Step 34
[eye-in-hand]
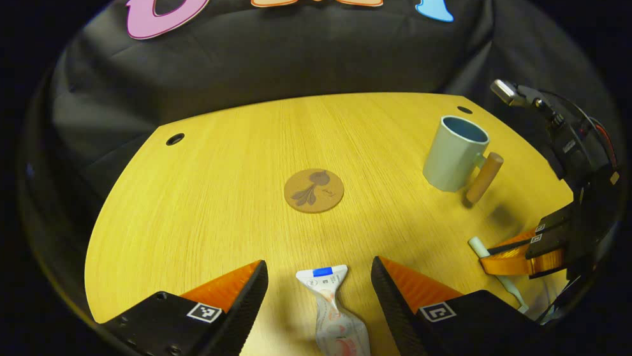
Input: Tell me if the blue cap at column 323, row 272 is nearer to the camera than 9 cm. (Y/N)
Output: N
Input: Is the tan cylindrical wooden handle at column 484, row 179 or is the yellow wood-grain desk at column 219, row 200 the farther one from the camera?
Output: The yellow wood-grain desk sits farther back.
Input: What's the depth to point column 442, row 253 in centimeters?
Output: About 18.4 cm from the camera.
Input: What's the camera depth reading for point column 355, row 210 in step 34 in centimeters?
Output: Point column 355, row 210 in step 34 sits about 24.2 cm away.
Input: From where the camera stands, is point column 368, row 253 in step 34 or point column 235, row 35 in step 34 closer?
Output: Point column 368, row 253 in step 34 is closer.
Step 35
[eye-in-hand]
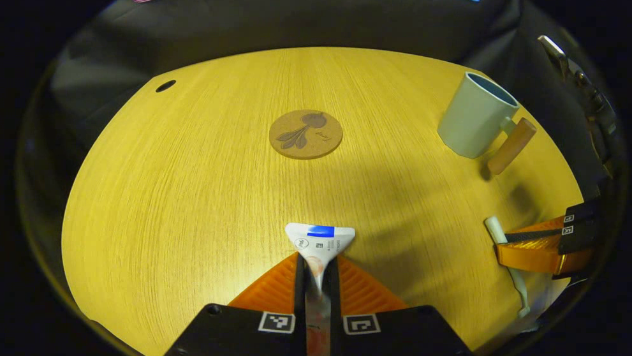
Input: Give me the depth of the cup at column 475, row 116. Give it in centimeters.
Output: That's 15.2 cm.
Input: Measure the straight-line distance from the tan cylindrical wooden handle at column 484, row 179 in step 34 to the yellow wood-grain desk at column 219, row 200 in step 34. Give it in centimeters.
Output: I get 34.1 cm.
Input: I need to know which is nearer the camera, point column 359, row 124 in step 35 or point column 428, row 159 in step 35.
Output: Point column 428, row 159 in step 35 is closest.
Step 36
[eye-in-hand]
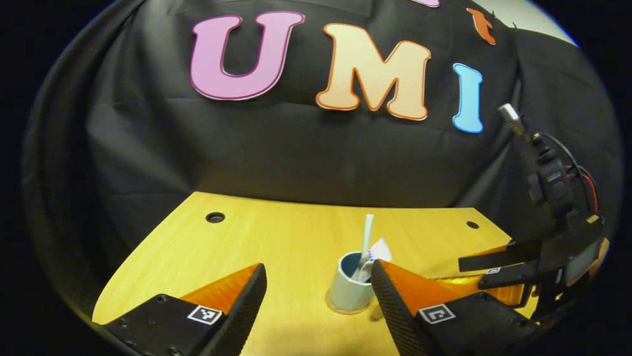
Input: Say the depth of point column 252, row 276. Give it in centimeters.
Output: 11.6 cm, roughly.
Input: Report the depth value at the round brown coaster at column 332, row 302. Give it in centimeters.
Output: Estimated at 26.9 cm.
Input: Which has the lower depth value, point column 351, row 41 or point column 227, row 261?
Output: Point column 227, row 261 is nearer the lens.
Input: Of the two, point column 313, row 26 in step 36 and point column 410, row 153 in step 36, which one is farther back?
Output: That would be point column 410, row 153 in step 36.
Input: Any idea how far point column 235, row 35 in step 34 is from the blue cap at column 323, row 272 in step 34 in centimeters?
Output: Somewhere around 55.8 cm.
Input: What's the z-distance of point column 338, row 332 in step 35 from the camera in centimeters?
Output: That's 5.8 cm.
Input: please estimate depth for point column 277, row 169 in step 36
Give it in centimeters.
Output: Estimated at 56.0 cm.
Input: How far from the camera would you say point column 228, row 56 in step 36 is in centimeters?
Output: It's roughly 40.0 cm from the lens.
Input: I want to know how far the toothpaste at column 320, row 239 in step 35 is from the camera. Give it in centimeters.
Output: I'd estimate 14.0 cm.
